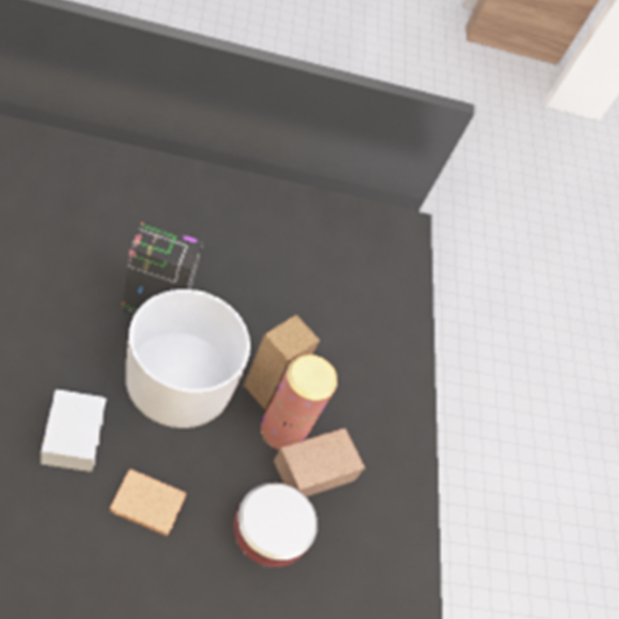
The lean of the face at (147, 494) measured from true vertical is 90°.
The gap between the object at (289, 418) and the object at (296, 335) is 0.3in.
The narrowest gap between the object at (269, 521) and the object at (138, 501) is 2.3in.
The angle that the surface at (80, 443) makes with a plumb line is 90°.
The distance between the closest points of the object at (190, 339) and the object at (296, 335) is 0.5in.
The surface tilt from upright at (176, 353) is 90°.
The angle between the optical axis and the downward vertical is 38°.
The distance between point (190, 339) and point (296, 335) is 6.1in.
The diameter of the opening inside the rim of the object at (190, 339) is 4.9in.
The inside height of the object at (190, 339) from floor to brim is 3.2in.
